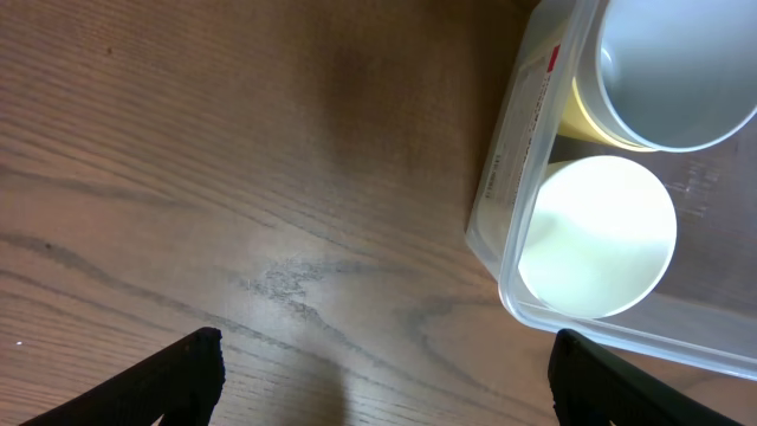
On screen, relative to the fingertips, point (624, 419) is lower.
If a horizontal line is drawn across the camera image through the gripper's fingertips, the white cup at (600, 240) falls above it.
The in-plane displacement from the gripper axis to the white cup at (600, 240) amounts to 11.3 centimeters to the right and 2.7 centimeters down.
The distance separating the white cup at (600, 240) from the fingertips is 15.4 centimeters.
